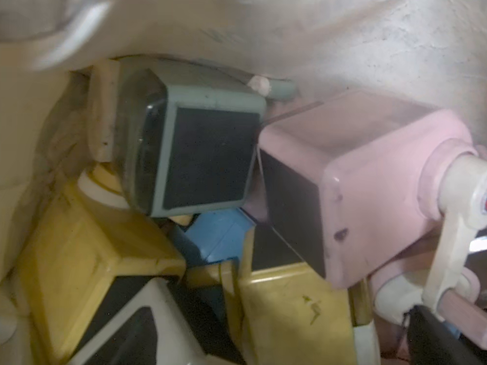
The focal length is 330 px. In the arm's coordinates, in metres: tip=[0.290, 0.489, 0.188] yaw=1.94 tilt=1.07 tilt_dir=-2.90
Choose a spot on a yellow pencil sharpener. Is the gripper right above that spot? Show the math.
Yellow pencil sharpener: at (296, 324)
Going straight down, the gripper lands at: (240, 347)
Offset right in the picture ≈ 0.023 m
Offset up in the picture ≈ 0.007 m
Picture right, in the arm's axes = (cos(yaw), sin(yaw)) = (cos(1.94), sin(1.94)) = (-0.361, 0.933)
Picture up, in the arm's axes = (-sin(yaw), cos(yaw)) = (-0.933, -0.361)
Move = offset right × picture right + offset up × picture up = 0.023 × (-0.361, 0.933) + 0.007 × (-0.933, -0.361) = (-0.015, 0.019) m
Target = tip + move = (0.290, 0.489) + (-0.015, 0.019) = (0.275, 0.508) m
Distance to move = √((-0.015)² + 0.019²) = 0.024 m
Lined up (within 0.02 m)? 0.024 ≥ 0.02, so no
